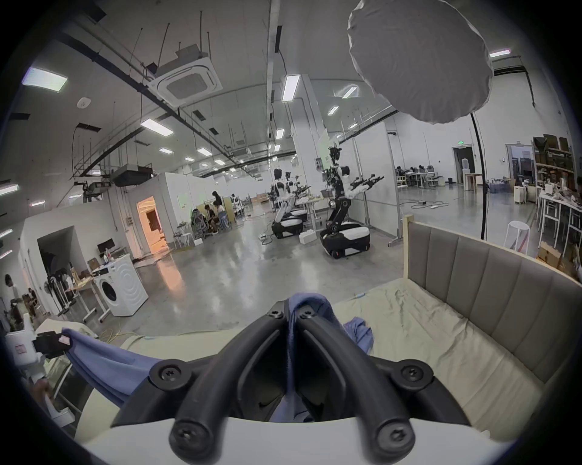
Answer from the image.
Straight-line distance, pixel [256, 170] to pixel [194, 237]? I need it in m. Roughly 3.82 meters.
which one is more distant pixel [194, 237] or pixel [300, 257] Pixel [194, 237], it's more distant.
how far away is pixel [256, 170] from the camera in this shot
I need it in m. Depth: 7.14 meters.
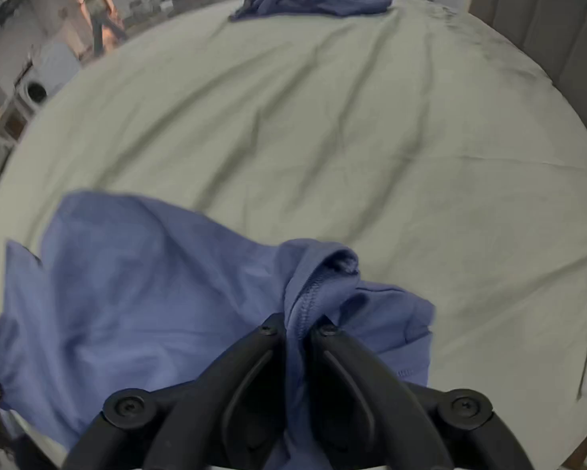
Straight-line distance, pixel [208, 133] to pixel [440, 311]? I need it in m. Roughly 0.23 meters.
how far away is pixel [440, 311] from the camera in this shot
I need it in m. Depth: 0.12 meters.
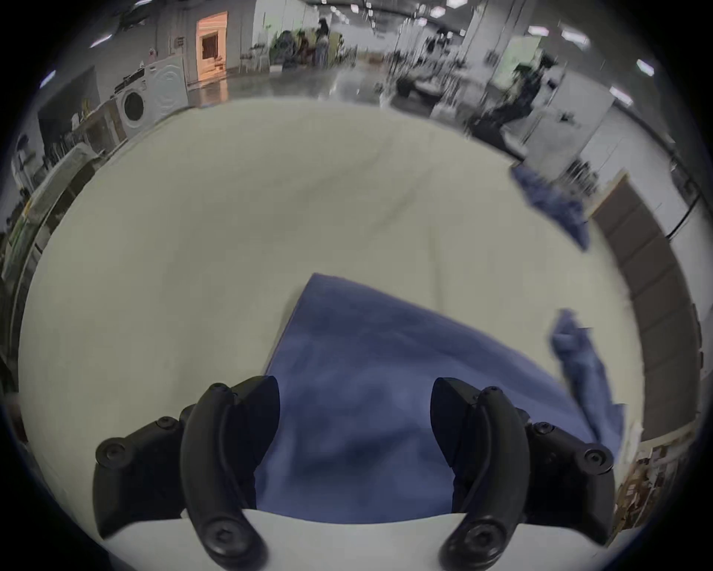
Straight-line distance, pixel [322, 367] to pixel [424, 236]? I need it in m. Roughly 0.16 meters.
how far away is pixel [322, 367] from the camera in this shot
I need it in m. Depth: 0.13 meters.
